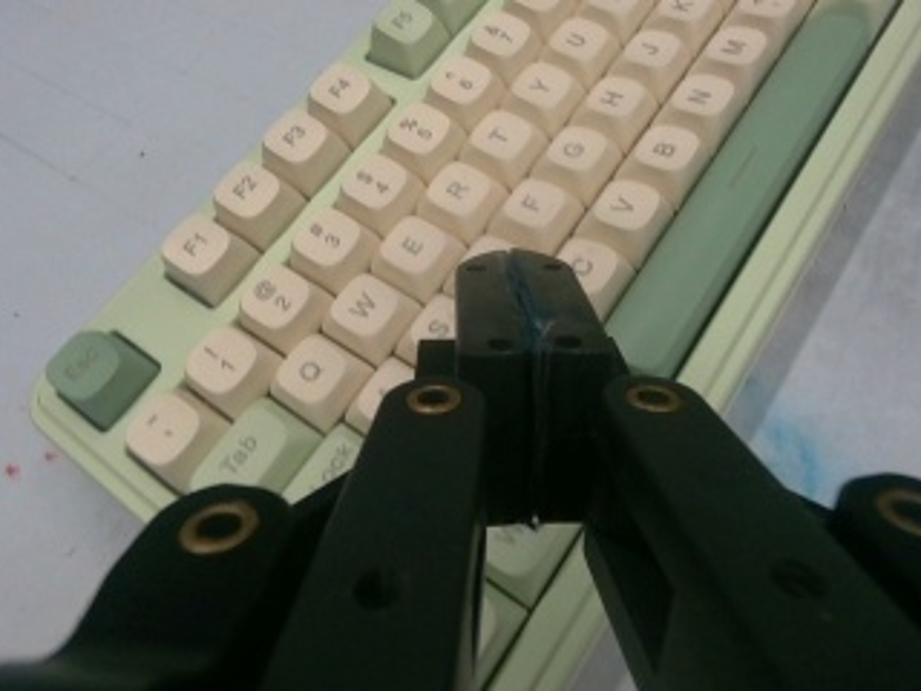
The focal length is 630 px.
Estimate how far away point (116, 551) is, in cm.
16.2
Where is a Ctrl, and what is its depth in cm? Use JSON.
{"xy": [99, 372], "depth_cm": 14.1}
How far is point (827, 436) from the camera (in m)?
0.141
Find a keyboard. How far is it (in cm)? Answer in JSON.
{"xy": [634, 136], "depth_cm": 15.6}
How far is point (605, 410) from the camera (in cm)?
7.7
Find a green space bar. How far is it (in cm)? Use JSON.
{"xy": [654, 323], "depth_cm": 13.1}
